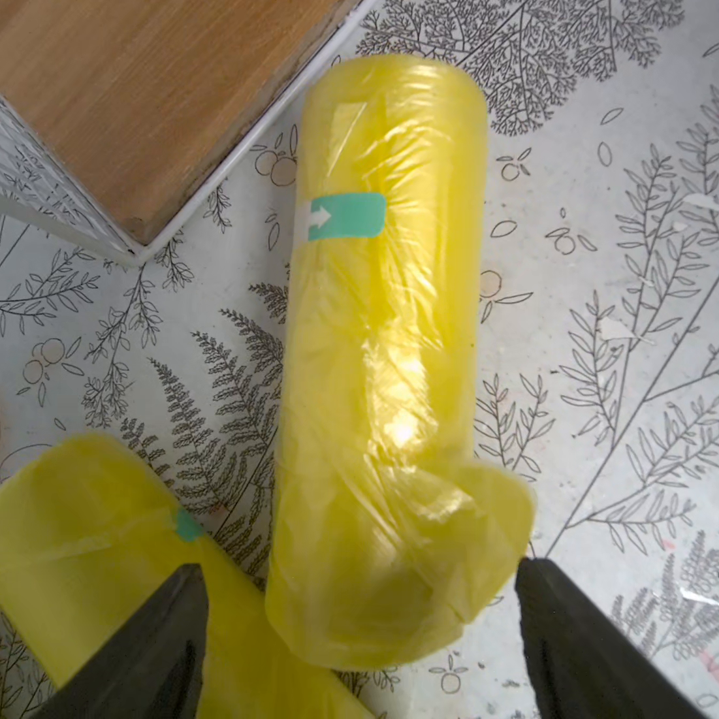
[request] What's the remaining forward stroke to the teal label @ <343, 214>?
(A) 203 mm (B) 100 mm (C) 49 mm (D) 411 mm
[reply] (C)
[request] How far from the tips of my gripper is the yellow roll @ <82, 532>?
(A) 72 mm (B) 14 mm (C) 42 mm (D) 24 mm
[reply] (A)
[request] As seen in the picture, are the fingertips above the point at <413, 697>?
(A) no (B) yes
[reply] (B)
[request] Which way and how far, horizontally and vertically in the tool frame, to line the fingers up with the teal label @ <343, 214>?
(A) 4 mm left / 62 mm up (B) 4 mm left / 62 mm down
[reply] (A)
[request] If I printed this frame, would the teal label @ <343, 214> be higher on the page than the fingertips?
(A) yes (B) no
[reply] (A)
